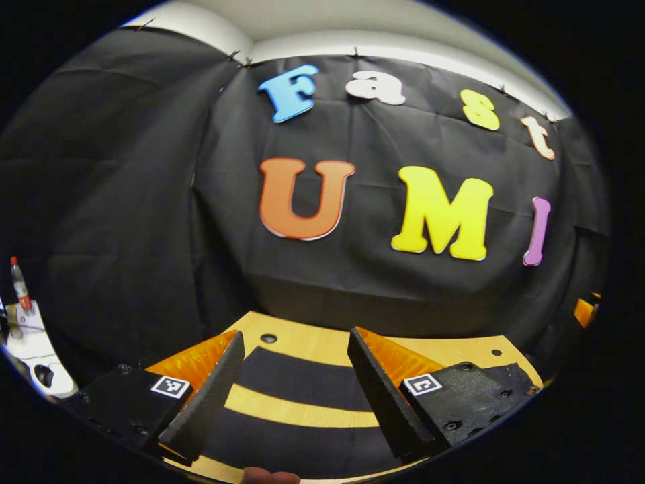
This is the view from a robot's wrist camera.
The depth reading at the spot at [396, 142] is 60.2 cm.
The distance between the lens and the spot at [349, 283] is 65.7 cm.
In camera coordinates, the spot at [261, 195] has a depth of 69.3 cm.
